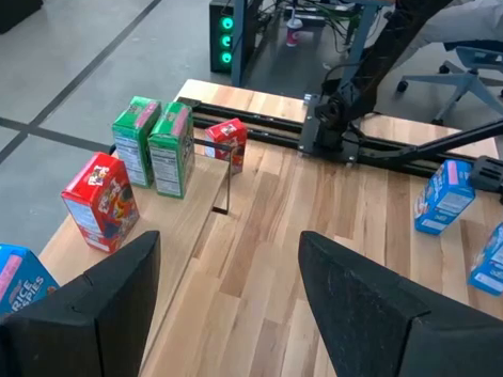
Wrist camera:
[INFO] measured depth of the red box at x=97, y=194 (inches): 15.3
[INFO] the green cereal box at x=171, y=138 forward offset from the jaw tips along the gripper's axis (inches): 13.2
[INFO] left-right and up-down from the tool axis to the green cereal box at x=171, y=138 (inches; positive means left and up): 2.0, -1.4
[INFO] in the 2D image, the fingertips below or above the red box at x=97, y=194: below
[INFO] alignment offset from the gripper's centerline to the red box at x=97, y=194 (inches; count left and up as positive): 5.1, -3.3
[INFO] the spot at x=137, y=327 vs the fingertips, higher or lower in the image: lower
